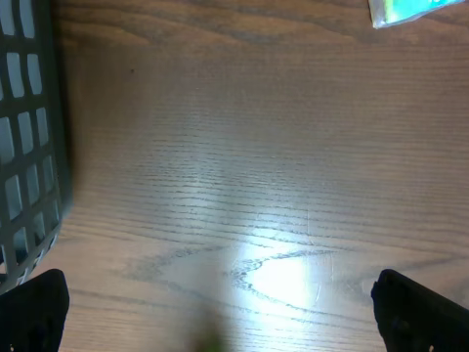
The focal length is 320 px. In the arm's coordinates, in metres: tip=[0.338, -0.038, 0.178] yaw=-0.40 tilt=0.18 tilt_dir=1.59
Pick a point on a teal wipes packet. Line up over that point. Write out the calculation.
Teal wipes packet: at (389, 16)
Going straight down, the gripper lands at: (232, 153)
Gap right in the picture ≈ 0.101 m
Gap up in the picture ≈ 0.102 m
Picture right, in the arm's axes = (cos(yaw), sin(yaw)) = (cos(-0.40), sin(-0.40)) = (0.921, -0.389)
Picture up, in the arm's axes = (-sin(yaw), cos(yaw)) = (0.389, 0.921)
Move = gap right × picture right + gap up × picture up = 0.101 × (0.921, -0.389) + 0.102 × (0.389, 0.921) = (0.133, 0.055) m
Goal = tip + move = (0.338, -0.038) + (0.133, 0.055) = (0.471, 0.017) m
Length of the move = √(0.133² + 0.055²) = 0.144 m
Lined up already (within 0.02 m)? 0.144 ≥ 0.02, so no
